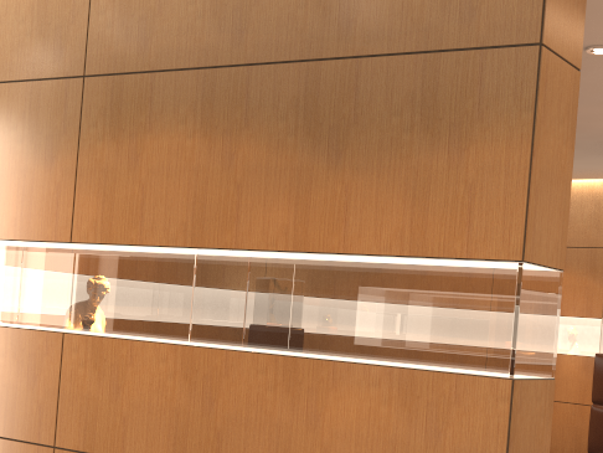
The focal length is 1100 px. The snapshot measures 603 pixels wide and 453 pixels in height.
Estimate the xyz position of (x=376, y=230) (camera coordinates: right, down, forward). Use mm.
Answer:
(278, 15, 4089)

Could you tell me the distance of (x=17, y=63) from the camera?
5.25 meters

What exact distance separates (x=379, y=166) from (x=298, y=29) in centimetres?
68

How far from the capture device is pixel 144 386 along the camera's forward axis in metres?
4.62

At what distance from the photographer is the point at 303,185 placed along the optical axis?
14.1 feet

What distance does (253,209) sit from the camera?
4.41 m

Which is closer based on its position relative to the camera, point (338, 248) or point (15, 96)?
point (338, 248)

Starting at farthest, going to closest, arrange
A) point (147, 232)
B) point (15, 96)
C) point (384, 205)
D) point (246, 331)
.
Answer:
point (15, 96)
point (147, 232)
point (246, 331)
point (384, 205)

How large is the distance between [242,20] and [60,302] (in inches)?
59.0

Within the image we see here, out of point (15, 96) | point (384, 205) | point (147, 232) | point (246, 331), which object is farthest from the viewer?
point (15, 96)

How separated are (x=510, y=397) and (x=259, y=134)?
1474mm

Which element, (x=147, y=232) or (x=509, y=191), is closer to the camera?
(x=509, y=191)

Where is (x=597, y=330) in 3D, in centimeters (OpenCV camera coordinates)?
(311, 110, 1150)

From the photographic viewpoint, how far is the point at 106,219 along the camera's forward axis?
15.9 ft

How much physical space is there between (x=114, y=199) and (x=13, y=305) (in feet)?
2.53

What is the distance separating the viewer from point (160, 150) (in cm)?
471

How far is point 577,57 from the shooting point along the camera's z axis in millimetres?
4116

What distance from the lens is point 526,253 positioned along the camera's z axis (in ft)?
12.4

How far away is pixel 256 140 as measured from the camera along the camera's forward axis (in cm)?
444

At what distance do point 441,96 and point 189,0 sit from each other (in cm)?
129

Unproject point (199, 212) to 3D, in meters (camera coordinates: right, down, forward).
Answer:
(-0.42, -0.05, 4.56)

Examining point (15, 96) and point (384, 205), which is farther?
point (15, 96)

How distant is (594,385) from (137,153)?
22.7 ft
